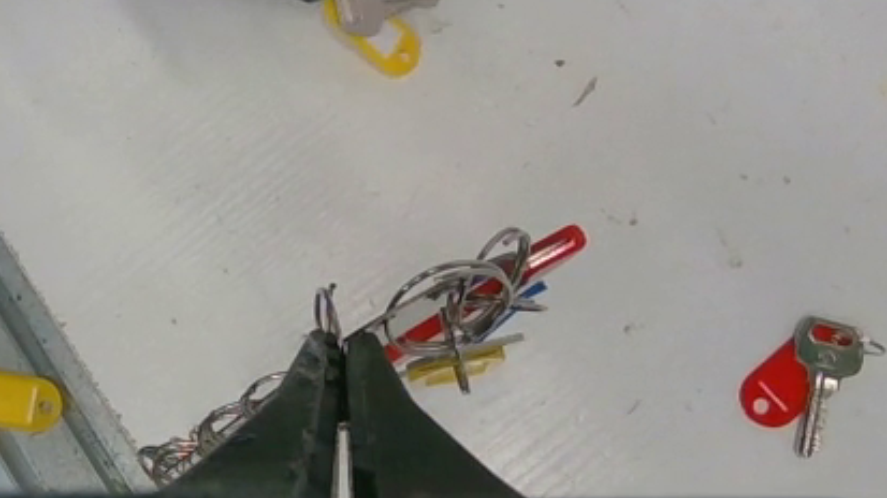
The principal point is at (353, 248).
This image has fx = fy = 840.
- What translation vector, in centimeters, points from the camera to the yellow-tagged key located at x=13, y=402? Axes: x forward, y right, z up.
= (33.8, -13.8, -6.3)
